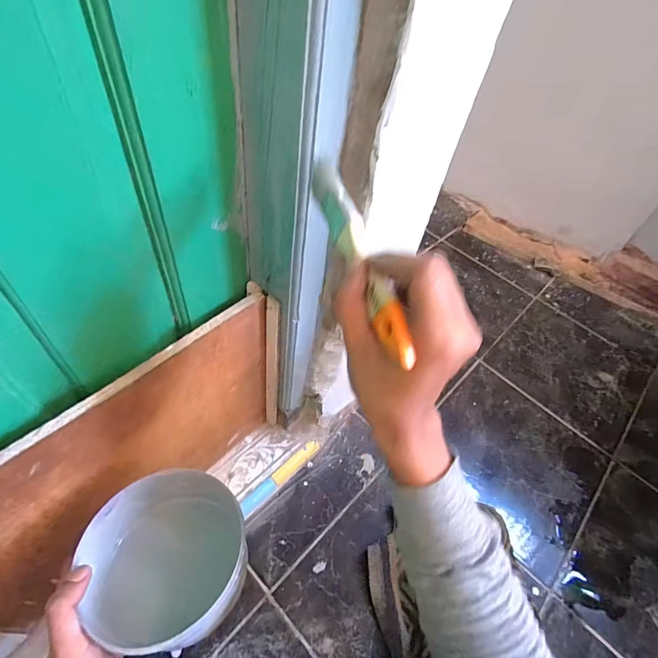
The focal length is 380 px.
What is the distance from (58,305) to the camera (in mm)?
308

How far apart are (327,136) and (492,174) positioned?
3.842 feet

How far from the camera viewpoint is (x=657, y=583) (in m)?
0.605

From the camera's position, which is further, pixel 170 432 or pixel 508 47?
pixel 508 47

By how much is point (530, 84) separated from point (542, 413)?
0.911 m

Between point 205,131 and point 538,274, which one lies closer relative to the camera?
point 205,131

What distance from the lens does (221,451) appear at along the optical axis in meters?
0.616

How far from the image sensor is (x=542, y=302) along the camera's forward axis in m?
1.008

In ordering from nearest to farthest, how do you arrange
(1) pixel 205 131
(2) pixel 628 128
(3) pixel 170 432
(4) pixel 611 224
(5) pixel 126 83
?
(5) pixel 126 83, (1) pixel 205 131, (3) pixel 170 432, (2) pixel 628 128, (4) pixel 611 224

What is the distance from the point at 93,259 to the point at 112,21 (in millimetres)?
164

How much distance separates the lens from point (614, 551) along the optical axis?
0.632m

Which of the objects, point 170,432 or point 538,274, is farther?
point 538,274

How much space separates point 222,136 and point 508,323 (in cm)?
83.0

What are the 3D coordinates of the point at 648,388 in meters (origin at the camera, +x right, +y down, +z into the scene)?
(0.718, 0.133, 0.859)

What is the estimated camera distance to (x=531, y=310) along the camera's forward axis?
3.231ft

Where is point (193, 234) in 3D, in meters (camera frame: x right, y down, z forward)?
(-0.128, -0.089, 0.360)

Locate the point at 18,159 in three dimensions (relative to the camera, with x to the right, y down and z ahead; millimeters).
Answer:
(-190, -104, 234)

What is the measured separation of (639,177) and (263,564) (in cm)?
128.3

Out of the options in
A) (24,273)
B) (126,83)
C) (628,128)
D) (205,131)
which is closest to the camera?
(126,83)

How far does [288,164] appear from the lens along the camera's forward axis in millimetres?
315

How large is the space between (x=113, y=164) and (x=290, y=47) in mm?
151

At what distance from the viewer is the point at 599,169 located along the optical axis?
1.083 metres

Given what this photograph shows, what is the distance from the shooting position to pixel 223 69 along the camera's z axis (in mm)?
286
